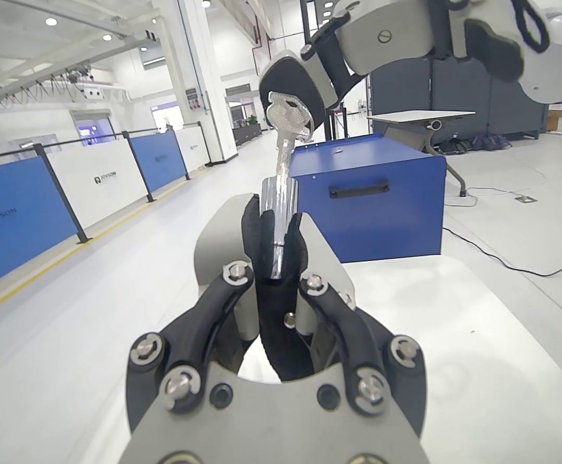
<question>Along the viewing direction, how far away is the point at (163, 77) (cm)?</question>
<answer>547.3</answer>
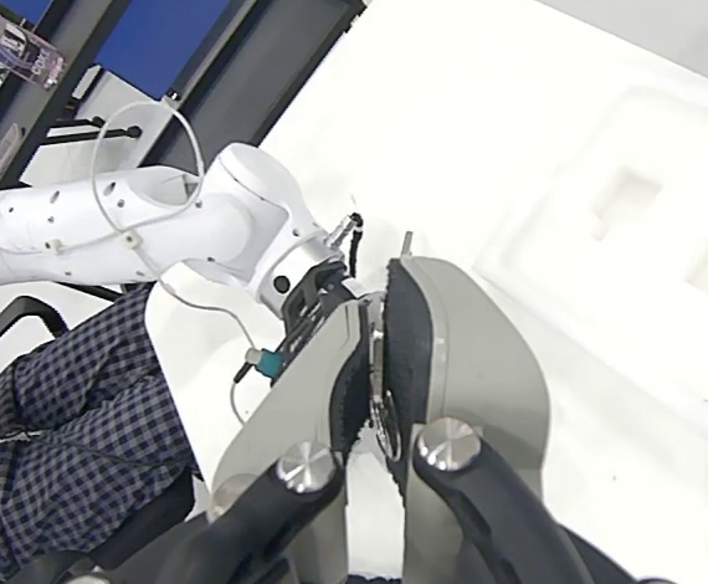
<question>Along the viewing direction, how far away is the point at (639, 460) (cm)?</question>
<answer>38.5</answer>
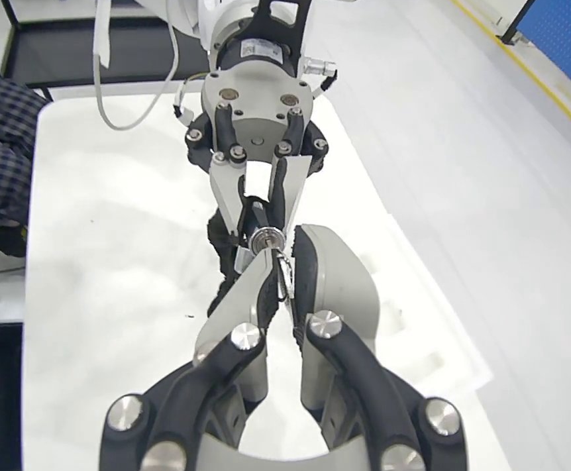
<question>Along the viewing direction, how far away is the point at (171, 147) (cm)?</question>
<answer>59.9</answer>
